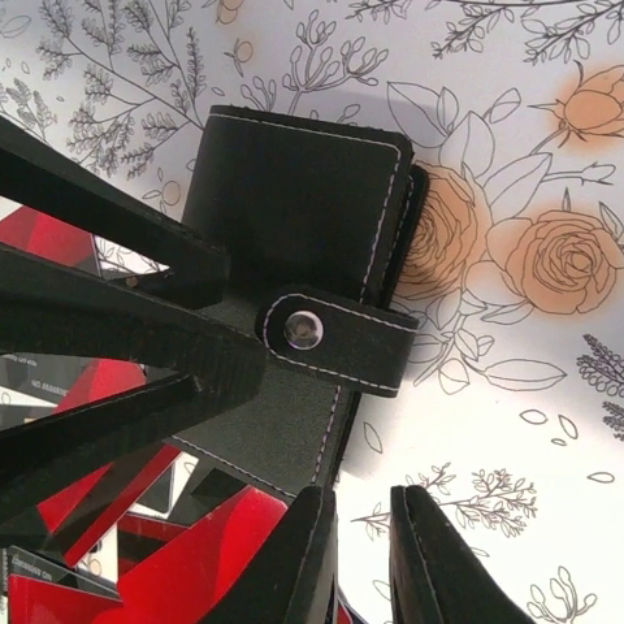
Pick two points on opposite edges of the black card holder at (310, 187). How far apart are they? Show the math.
Physical size ~ 10.6 cm
Edge pixels: (284, 498), (309, 120)
Size in the image = sqrt((309 - 284)**2 + (498 - 120)**2) = 379 px
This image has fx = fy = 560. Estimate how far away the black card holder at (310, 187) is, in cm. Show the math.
Distance = focal length * physical size / size in the image = 560 * 10.6 / 379 = 15.7 cm
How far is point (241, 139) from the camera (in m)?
0.163
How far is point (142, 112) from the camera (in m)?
0.208
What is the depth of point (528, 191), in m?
0.145
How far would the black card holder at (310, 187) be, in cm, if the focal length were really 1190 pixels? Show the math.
Distance = focal length * physical size / size in the image = 1190 * 10.6 / 379 = 33.3 cm
